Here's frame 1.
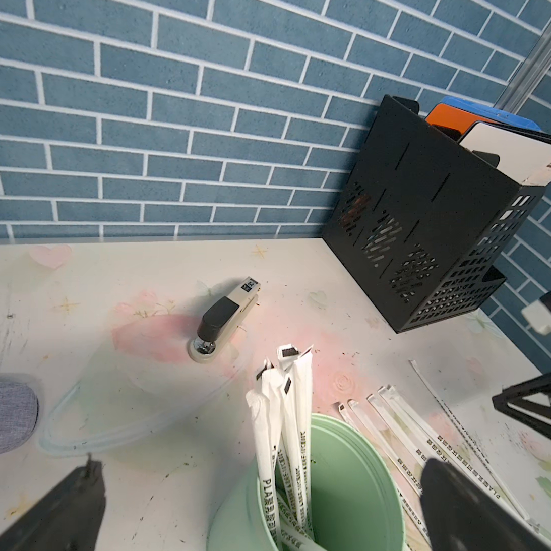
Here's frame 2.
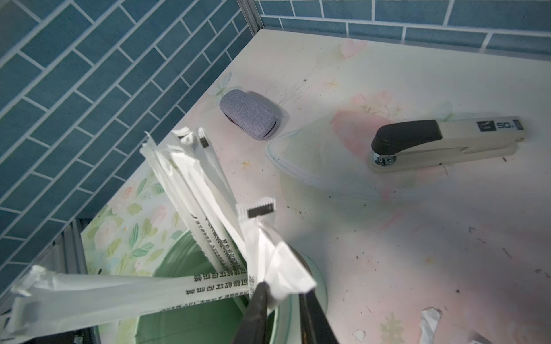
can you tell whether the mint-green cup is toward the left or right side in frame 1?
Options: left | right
right
